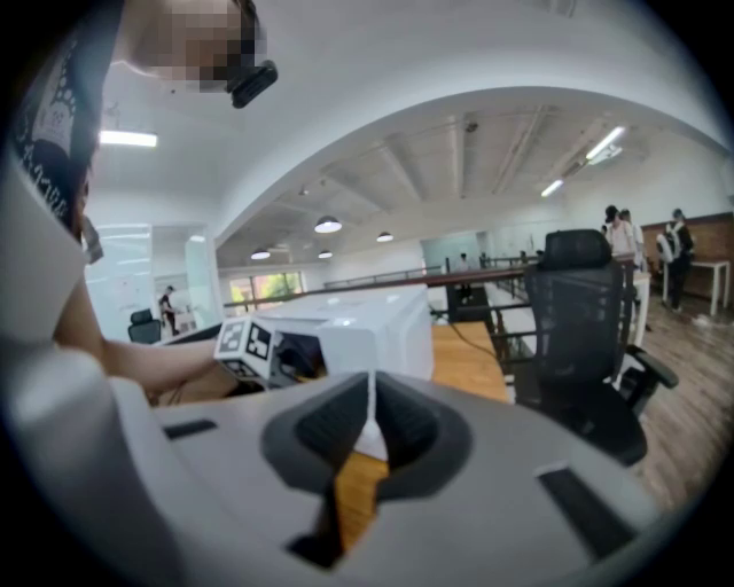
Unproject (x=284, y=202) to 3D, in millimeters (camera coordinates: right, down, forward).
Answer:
(-2231, -2265, 3970)

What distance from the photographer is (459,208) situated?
4.913m

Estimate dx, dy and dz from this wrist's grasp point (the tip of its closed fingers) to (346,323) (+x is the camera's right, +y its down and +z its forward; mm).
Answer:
(-22, -11, 99)

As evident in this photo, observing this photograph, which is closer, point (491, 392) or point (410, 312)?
point (410, 312)

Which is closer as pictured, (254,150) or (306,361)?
(306,361)

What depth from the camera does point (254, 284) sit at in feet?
15.566

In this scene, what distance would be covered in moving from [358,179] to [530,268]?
14.442ft

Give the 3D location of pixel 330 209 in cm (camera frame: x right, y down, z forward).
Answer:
(-123.2, -248.1, 501.9)

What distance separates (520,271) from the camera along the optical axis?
0.721m

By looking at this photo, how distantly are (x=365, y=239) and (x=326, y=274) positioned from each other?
199.3 cm

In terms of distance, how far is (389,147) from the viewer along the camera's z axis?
2957mm

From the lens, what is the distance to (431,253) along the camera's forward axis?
5.444 m

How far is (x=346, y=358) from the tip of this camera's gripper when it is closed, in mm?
103

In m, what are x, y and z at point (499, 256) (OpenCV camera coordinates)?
(3.964, -1.013, 4.568)

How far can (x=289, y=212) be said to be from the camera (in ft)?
14.876

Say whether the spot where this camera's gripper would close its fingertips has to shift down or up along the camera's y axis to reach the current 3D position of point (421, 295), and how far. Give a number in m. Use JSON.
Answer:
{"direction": "up", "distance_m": 0.040}

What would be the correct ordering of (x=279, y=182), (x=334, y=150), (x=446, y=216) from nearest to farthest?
1. (x=334, y=150)
2. (x=279, y=182)
3. (x=446, y=216)

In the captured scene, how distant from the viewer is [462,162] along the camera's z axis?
3.222 metres

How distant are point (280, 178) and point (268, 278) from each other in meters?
4.433

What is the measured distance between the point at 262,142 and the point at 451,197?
5.366 metres

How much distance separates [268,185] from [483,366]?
2.179 metres

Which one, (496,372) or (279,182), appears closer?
(496,372)

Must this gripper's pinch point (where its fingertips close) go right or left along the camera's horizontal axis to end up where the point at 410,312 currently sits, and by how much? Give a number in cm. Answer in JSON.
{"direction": "right", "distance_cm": 6.9}

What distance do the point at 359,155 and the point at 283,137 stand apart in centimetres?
216.4

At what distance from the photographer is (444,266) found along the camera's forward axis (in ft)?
17.574

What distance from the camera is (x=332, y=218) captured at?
3.281m

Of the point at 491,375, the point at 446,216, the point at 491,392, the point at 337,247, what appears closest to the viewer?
the point at 491,392
